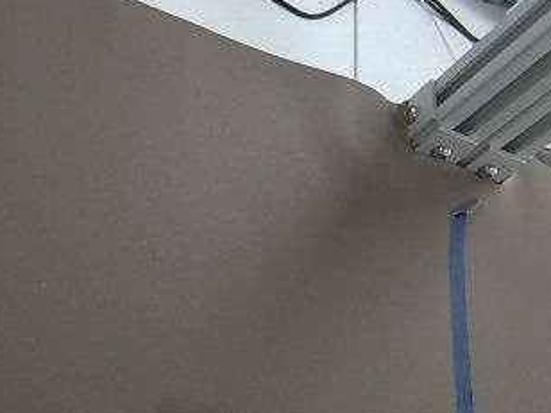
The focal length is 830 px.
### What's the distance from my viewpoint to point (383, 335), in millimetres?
388

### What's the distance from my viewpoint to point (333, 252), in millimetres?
396

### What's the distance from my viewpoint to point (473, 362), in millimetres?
408

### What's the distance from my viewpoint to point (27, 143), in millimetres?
342

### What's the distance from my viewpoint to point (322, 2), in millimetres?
655

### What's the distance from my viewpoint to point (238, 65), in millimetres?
423

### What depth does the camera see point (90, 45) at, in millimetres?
383

